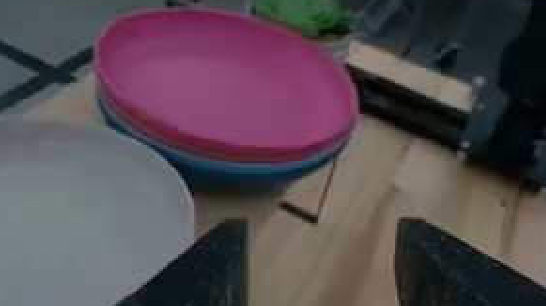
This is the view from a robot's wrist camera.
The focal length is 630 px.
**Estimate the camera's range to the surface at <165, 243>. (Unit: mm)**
Somewhere near 379 millimetres.

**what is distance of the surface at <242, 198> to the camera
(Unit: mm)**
443 millimetres from the camera.

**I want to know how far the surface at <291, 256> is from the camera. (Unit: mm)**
616 millimetres from the camera.

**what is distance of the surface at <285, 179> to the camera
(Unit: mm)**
424 millimetres or so.

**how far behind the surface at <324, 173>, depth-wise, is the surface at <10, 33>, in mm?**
That's about 1825 millimetres.

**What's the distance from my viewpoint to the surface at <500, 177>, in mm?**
It's 793 millimetres away.

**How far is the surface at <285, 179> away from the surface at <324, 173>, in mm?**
I get 308 millimetres.

